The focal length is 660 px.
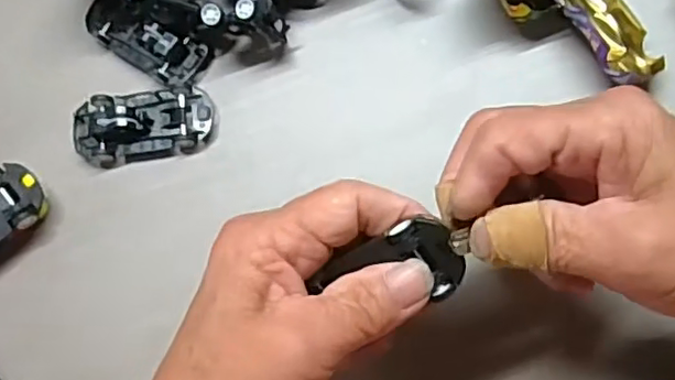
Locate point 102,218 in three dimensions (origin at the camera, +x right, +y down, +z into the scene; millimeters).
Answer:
(-108, 13, 321)

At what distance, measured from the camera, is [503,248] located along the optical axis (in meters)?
0.216

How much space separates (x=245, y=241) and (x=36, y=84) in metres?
0.183

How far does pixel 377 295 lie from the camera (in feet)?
0.731

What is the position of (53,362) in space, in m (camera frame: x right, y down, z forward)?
(-0.124, 0.076, 0.308)

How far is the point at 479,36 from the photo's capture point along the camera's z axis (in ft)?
1.065

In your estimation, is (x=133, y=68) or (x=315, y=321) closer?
(x=315, y=321)

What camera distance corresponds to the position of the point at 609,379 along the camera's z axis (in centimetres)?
27.1

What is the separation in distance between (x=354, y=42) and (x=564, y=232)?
167 mm

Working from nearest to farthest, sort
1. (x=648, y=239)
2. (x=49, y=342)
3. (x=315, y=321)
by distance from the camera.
(x=648, y=239), (x=315, y=321), (x=49, y=342)

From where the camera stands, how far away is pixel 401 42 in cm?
32.9

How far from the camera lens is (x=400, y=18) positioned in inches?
13.05

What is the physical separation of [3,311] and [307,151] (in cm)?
15.4

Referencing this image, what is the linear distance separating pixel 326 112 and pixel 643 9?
6.46 inches

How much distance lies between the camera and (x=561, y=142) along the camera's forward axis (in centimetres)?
20.2

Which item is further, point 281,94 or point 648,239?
point 281,94

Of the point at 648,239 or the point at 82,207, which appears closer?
the point at 648,239

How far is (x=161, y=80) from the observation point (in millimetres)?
331

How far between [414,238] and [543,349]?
0.310ft

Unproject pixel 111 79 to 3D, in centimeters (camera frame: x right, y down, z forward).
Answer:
(-10.9, -5.4, 33.8)

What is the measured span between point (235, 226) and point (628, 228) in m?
0.127

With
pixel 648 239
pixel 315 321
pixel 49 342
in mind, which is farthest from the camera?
pixel 49 342

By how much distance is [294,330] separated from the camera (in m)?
0.206
